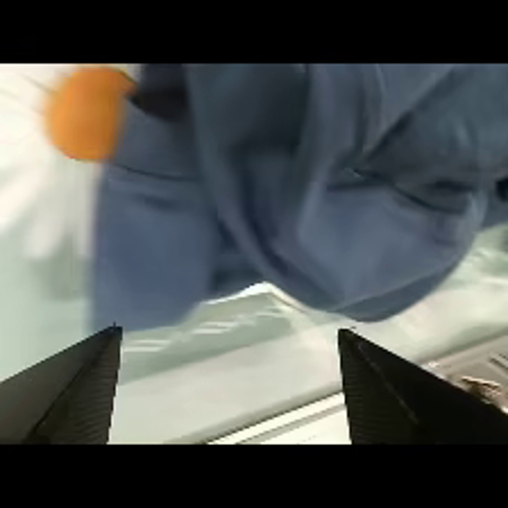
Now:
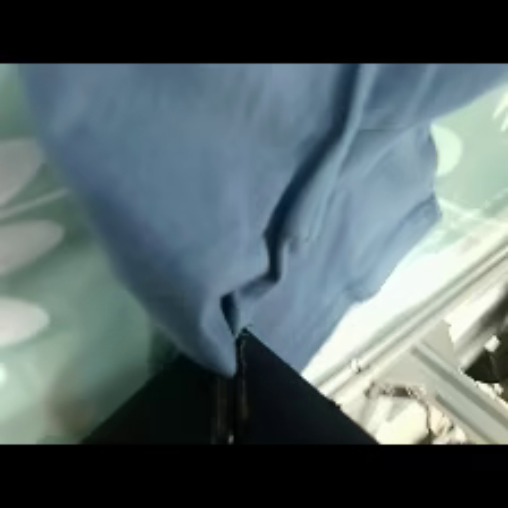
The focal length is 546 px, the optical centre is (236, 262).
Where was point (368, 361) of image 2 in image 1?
[444, 364]
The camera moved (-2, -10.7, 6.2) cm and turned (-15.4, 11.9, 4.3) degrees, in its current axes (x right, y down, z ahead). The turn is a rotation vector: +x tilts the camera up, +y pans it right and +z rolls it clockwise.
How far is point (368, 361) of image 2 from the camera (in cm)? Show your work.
Match in image 1: (444, 364)
Lens distortion: small
With the camera's turn undone = (444, 364) rotated by (15.4, -11.9, -4.3) degrees = (321, 203)
Shift in y = 203 - 361 = -158 px
Pixels from centre = 203 - 262 = -59 px
Depth = (focal length * move down - pixels from centre * move ahead) / shift = (546 * (-10.7) - (-59) * 6.2) / (-158) = (-5842.2 - (-365.8)) / (-158) = -5476.4 / (-158) = 34.7 cm
